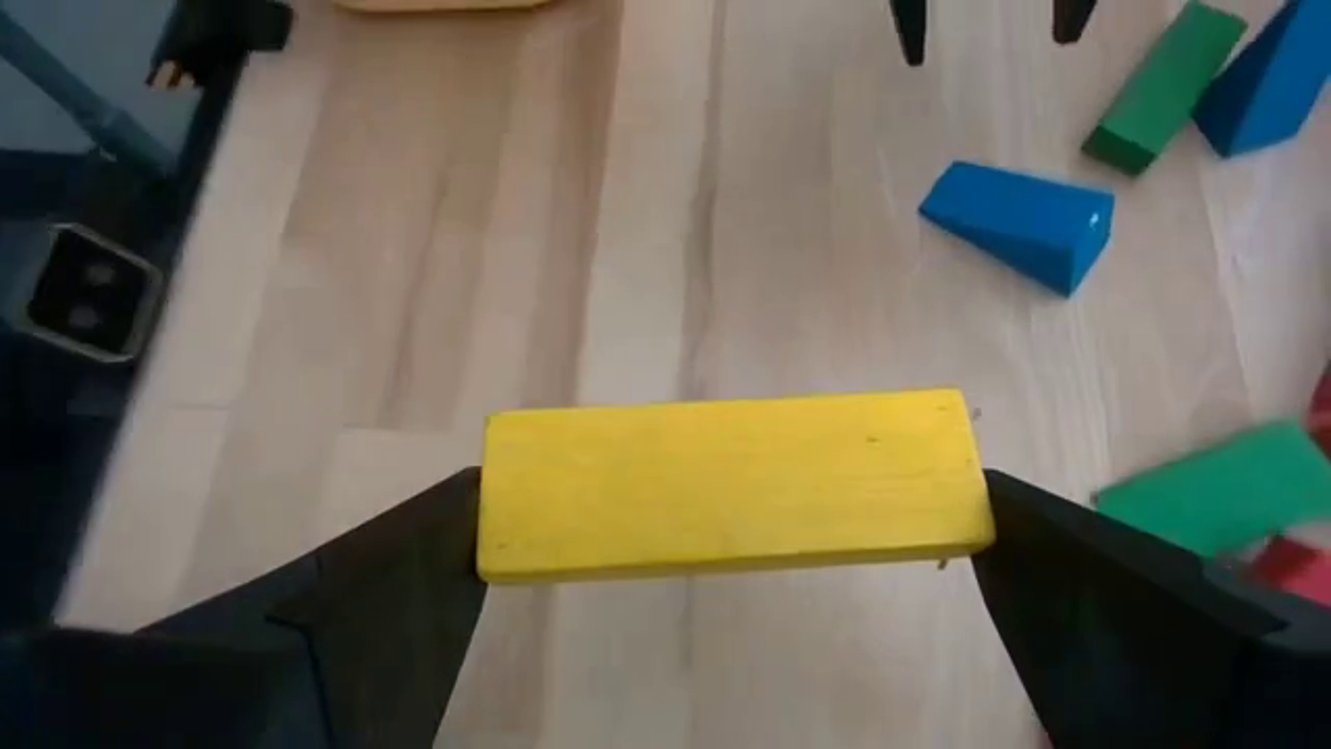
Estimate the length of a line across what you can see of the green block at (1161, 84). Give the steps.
Actual size: about 2.5 cm
Opposite edges: (1138, 68), (1195, 107)
Apparent size = sqrt((1195 - 1138)^2 + (107 - 68)^2) = 69 px
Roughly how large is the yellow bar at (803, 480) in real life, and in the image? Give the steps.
Actual size: about 7.3 cm
Opposite edges: (481, 499), (980, 471)
Apparent size = sqrt((980 - 481)^2 + (499 - 471)^2) = 500 px
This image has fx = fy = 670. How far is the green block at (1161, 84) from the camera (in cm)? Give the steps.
Depth = focal length * actual size / apparent size = 670 * 2.5 / 69 = 24.3 cm
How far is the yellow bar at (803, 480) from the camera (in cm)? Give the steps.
Depth = focal length * actual size / apparent size = 670 * 7.3 / 500 = 9.8 cm
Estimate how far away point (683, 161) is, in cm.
28.2
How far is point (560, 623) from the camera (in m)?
0.227
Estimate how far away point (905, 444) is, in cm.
10.0
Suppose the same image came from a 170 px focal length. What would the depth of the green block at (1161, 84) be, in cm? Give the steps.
Depth = focal length * actual size / apparent size = 170 * 2.5 / 69 = 6.2 cm
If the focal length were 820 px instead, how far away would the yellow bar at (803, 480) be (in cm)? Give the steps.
Depth = focal length * actual size / apparent size = 820 * 7.3 / 500 = 12.0 cm
